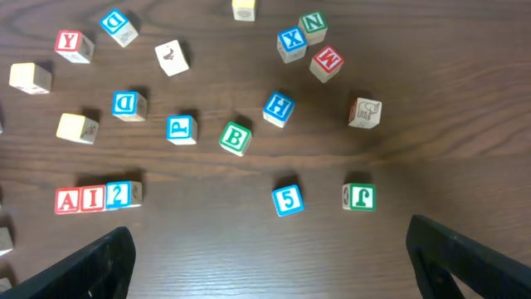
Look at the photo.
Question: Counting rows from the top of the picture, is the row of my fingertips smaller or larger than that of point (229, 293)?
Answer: smaller

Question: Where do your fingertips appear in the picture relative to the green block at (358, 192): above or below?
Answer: below

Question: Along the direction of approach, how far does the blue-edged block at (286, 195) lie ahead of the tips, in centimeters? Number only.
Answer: 18.9

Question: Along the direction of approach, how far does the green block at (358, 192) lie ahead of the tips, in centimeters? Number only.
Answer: 19.1

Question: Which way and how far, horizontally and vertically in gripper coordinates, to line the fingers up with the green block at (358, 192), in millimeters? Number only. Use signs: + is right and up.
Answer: [109, -104]

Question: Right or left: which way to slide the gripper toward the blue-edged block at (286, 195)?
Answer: right

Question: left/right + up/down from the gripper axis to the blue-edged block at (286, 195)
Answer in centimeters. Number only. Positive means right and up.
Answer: [2.6, -10.7]

